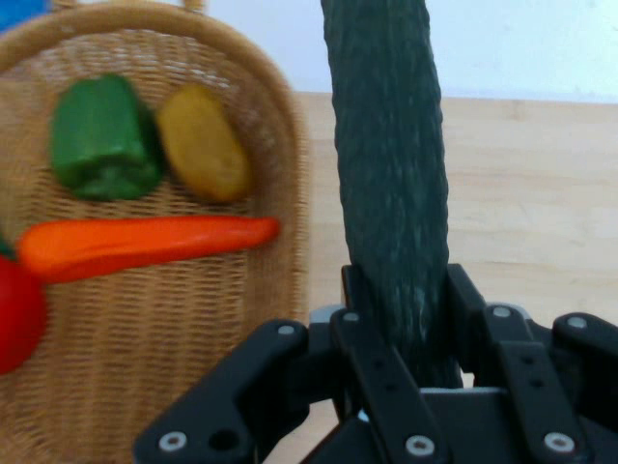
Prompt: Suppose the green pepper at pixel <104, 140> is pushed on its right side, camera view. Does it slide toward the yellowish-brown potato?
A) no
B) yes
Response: A) no

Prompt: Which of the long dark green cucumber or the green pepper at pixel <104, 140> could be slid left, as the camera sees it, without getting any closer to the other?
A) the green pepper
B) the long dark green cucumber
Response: A) the green pepper

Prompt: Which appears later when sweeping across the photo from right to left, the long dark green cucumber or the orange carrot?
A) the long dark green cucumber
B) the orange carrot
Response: B) the orange carrot

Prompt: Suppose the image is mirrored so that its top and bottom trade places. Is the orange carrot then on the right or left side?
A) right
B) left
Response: B) left

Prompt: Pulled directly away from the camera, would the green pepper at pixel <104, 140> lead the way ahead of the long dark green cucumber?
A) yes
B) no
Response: A) yes

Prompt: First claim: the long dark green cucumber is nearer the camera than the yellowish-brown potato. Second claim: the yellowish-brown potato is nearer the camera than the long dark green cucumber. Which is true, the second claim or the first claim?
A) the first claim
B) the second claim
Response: A) the first claim

